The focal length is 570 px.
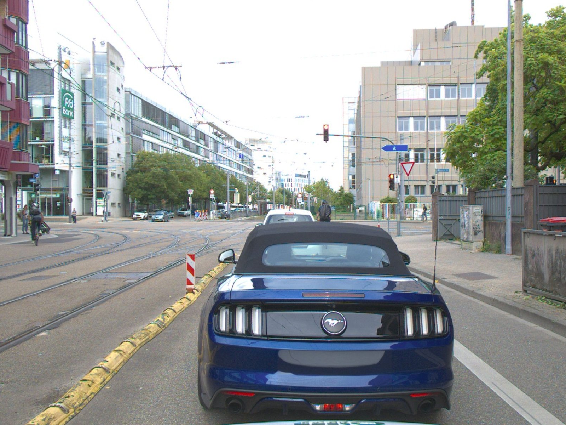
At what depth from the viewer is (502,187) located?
18.5 m

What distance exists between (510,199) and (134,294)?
10677mm

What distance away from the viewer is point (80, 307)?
8994 millimetres

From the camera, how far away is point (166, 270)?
14.5 meters

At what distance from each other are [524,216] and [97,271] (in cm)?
1134

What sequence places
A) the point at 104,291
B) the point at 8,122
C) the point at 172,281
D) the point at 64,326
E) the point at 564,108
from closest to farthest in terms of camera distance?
the point at 64,326 → the point at 104,291 → the point at 172,281 → the point at 564,108 → the point at 8,122

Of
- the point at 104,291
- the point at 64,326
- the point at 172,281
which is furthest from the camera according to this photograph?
the point at 172,281

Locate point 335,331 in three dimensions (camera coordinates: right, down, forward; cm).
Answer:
(32, 70, 354)

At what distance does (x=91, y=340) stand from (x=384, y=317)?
4359mm

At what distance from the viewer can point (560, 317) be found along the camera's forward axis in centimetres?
749

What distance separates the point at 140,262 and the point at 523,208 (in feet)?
35.4

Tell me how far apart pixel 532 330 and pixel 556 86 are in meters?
19.6

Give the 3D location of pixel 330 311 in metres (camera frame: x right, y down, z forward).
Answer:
(0.30, 0.59, 3.55)

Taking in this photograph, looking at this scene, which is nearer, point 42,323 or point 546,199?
point 42,323

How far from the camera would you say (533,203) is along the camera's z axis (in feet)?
47.9

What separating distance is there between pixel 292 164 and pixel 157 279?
4746cm

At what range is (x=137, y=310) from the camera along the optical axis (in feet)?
28.5

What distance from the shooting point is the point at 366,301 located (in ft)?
11.7

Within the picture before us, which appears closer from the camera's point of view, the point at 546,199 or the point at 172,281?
the point at 172,281

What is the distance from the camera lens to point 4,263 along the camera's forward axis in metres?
17.1

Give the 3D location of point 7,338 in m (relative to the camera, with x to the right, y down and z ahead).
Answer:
(-3.24, 1.41, 6.90)

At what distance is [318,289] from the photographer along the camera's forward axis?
3.66m
